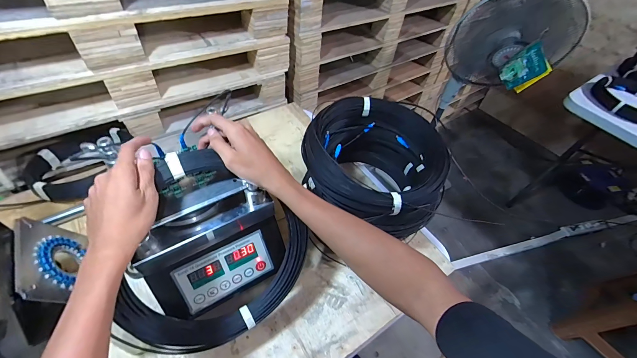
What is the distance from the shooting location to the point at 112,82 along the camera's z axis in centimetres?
77.9

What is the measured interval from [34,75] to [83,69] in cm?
10.0

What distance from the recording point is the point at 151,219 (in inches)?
14.17

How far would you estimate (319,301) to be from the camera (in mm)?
614

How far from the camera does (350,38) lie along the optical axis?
4.126 ft

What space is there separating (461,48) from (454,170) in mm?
758

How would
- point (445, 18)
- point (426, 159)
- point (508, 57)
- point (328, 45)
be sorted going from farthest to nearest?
point (445, 18), point (328, 45), point (508, 57), point (426, 159)

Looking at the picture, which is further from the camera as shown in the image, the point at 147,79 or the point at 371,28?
the point at 371,28

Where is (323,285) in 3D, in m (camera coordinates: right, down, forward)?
(0.011, 0.238, 0.636)

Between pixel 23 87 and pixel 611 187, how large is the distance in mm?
2925

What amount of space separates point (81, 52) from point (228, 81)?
388mm

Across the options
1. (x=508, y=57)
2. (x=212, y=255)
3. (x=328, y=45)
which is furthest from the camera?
(x=328, y=45)

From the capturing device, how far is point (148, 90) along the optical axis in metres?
0.838

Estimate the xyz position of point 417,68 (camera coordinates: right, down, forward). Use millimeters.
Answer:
(577, -644, 1672)

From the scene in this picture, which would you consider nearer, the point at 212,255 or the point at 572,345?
the point at 212,255

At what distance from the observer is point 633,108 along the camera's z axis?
4.153 feet

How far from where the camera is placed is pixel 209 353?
0.535m

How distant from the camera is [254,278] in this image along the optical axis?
1.708 ft

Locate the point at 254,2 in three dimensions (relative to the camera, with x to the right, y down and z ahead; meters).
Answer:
(-0.187, -0.513, 0.833)

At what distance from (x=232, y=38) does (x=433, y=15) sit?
1160 mm

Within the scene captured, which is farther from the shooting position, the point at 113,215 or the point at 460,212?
the point at 460,212

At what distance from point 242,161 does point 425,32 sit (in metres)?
1.516

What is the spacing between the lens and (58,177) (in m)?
0.837
